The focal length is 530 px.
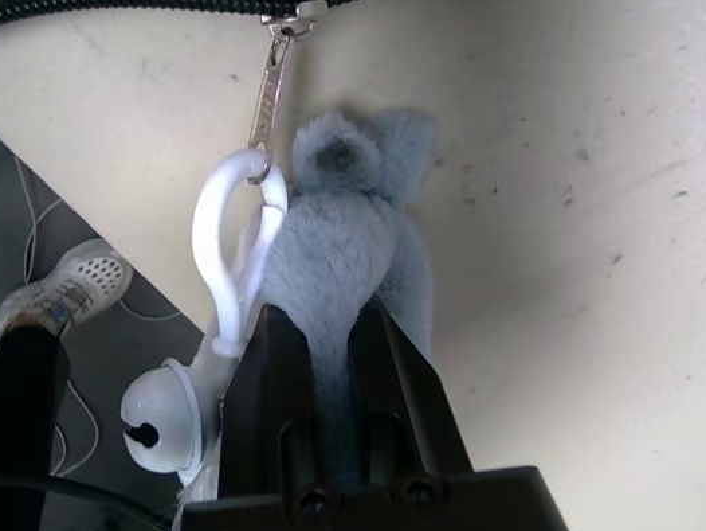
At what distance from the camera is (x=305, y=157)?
0.433 feet

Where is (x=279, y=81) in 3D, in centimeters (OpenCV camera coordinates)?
(-1.9, -4.7, 13.3)

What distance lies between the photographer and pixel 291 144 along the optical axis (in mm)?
137

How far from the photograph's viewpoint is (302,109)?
0.14m

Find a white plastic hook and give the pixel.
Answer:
(232,233)

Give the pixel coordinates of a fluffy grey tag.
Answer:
[352,214]

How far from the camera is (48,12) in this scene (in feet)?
0.39

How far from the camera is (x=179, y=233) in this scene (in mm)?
157

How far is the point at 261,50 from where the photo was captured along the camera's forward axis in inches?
5.18

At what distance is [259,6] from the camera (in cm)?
12.0

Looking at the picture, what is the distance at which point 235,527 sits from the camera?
63mm
